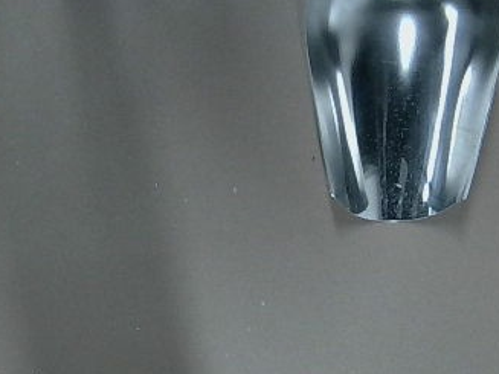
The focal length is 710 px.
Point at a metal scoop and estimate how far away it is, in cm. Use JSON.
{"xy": [408, 3], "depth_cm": 34.2}
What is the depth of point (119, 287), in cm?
38.7
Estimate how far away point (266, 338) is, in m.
0.383
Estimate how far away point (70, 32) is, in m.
0.384
